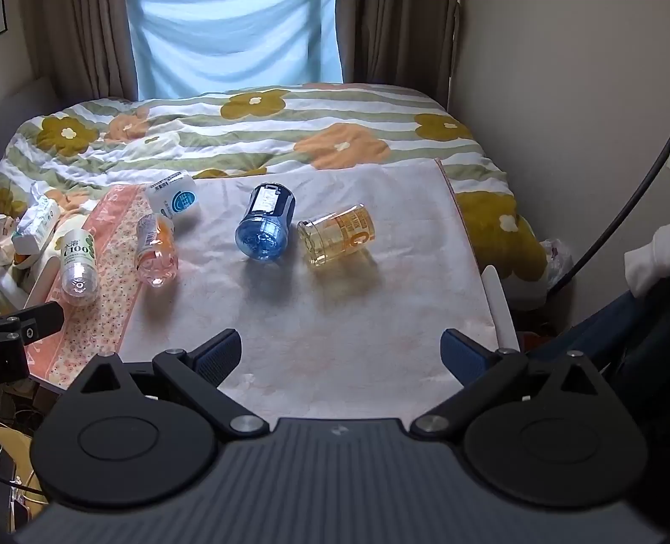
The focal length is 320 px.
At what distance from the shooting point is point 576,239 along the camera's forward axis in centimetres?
68.9

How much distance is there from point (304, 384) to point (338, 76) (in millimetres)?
1616

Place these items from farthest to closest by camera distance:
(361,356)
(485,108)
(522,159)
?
1. (485,108)
2. (522,159)
3. (361,356)

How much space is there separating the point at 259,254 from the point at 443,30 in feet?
4.556

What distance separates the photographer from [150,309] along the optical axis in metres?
0.351

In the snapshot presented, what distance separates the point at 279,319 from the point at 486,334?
0.781 feet

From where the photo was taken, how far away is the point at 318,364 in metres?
0.319

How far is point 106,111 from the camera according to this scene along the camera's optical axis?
1098mm

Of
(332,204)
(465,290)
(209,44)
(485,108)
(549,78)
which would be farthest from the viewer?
(209,44)

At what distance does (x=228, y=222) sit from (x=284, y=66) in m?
1.346

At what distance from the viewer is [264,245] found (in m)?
0.382

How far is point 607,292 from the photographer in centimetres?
58.2

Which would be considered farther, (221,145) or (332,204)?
(221,145)

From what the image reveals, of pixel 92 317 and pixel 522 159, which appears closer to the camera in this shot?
pixel 92 317

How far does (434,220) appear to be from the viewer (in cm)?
44.7

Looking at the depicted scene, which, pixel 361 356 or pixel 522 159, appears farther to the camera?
pixel 522 159

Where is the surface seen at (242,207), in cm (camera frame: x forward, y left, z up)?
(46.4, 14.3, 9.8)

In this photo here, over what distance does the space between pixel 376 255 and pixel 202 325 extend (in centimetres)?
23.4

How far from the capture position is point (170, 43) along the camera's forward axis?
1.148 meters

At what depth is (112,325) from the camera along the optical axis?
333 mm

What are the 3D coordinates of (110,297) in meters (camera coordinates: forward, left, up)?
(0.360, 0.314, -0.038)

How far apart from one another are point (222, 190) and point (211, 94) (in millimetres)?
987

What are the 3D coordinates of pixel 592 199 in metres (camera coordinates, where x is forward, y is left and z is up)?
(0.603, -0.673, 0.184)
